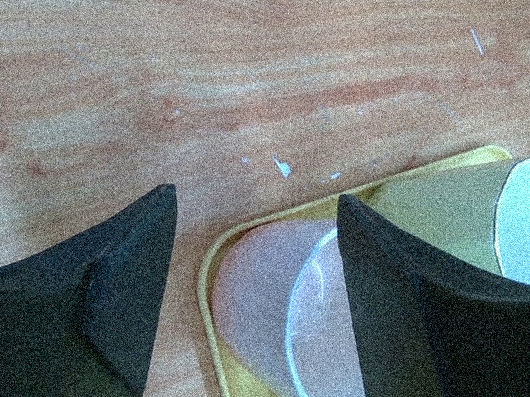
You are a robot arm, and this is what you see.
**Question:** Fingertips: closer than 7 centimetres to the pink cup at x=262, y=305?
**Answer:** yes

